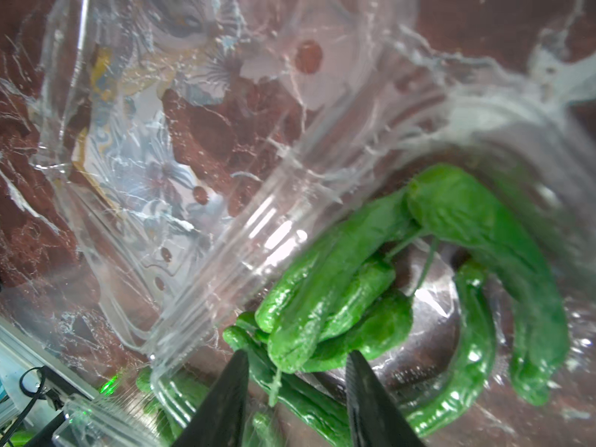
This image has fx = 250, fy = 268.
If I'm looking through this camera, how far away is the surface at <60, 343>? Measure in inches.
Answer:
12.6in from the camera.
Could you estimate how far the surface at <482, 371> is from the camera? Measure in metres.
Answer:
Depth: 0.102m.
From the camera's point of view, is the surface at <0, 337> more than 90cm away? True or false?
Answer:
False.
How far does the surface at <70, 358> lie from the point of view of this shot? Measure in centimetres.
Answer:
It's 32.7cm away.
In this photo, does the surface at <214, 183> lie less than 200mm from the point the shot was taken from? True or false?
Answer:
True.
